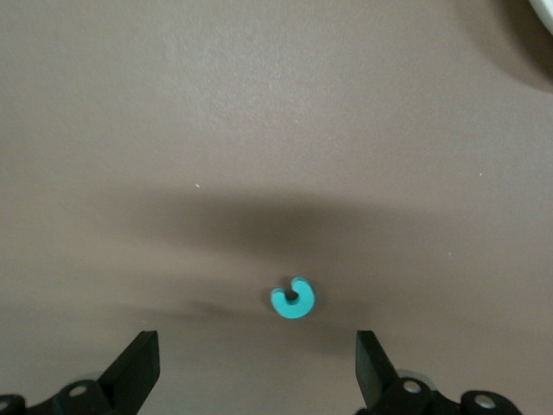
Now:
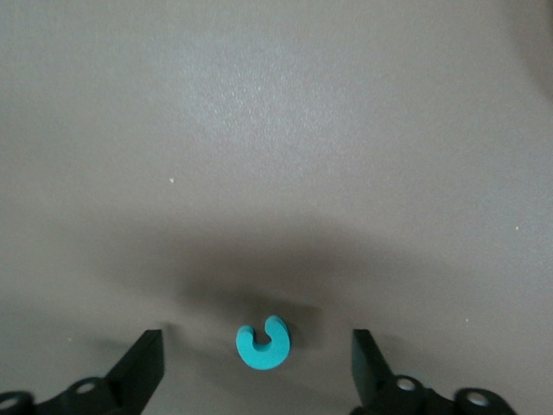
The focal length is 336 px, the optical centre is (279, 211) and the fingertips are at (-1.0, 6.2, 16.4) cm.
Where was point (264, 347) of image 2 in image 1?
[294, 302]
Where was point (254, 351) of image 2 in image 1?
[286, 305]
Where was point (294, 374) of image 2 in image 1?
[320, 317]
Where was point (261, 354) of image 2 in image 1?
[292, 307]
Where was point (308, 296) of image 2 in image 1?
[322, 256]
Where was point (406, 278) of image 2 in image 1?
[397, 229]
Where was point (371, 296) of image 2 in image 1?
[372, 249]
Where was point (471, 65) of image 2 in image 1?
[428, 49]
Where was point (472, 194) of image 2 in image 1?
[440, 154]
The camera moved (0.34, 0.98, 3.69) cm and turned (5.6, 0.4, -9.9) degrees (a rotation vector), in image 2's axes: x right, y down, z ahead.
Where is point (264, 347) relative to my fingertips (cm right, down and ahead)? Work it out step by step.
In image 1: (294, 302)
Lens distortion: small
With the camera's turn undone = (294, 302) rotated by (-5.6, -0.4, 9.9) degrees = (273, 339)
Disparity in x = 273 - 264 = 9 px, too small to triangulate
Estimated depth ≈ 15.6 cm
Right of the camera = (x - centre x) × depth / focal length = (264 - 279) × 15.6 / 336 = -0.7 cm
Down from the camera = (y - centre y) × depth / focal length = (347 - 211) × 15.6 / 336 = 6.3 cm
From the fingertips = (right, down, depth) - fingertips = (-0.7, 6.3, 15.6) - (-1.0, 6.2, 16.4) = (0.3, 0.1, -0.8) cm
Would closing now pinch that exact spot? yes
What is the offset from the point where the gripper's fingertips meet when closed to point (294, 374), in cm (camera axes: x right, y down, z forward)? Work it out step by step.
In image 1: (320, 317)
Lens distortion: small
With the camera's turn undone = (320, 317) rotated by (-5.6, -0.4, 9.9) degrees = (297, 360)
Disparity in y = 360 - 374 = -14 px
Pixels from centre = 360 - 211 = 149 px
Depth = (focal length × move down - pixels from centre × move ahead) / disparity = (336 × 0.98 - 149 × 3.69) / (-14) = (329.28 - 549.81) / (-14) = -220.53 / (-14) = 15.8 cm
Right of the camera = (x - centre x) × depth / focal length = (294 - 279) × 15.8 / 336 = 0.7 cm
Down from the camera = (y - centre y) × depth / focal length = (374 - 211) × 15.8 / 336 = 7.7 cm
From the fingertips = (right, down, depth) - fingertips = (0.7, 7.7, 15.8) - (-1.0, 6.2, 16.4) = (1.7, 1.5, -0.6) cm
Would closing now pinch that exact spot? maybe
